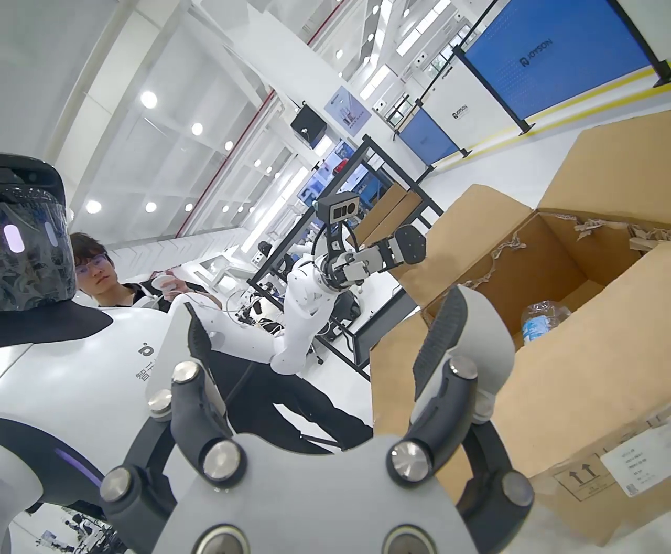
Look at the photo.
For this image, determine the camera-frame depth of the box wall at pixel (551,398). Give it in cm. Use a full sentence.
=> In camera coordinates, the box wall at pixel (551,398) has a depth of 19.7 centimeters.
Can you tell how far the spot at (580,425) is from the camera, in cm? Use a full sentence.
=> From where the picture was taken, the spot at (580,425) is about 16.6 centimeters away.
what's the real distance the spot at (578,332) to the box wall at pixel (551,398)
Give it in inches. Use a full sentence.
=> The distance of the spot at (578,332) from the box wall at pixel (551,398) is about 2.7 inches.
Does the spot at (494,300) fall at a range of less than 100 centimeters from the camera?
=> yes
